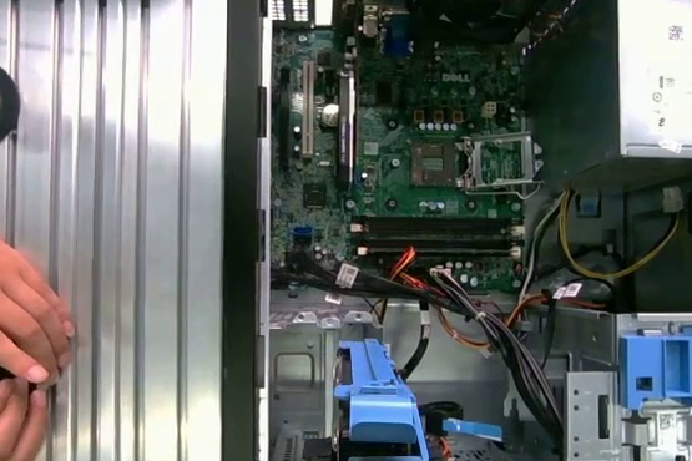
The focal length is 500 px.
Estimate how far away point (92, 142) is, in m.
0.460
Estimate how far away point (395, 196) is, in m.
0.460
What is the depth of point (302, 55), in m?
0.457
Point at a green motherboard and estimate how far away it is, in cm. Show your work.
Location: (425, 104)
Edges: (392, 262), (401, 50)
Apparent size = √((401 - 392)² + (262 - 50)²) = 212 px
Physical size ≈ 19.9 cm
Depth = focal length × physical size / apparent size = 500 × 19.9 / 212 = 46.9 cm
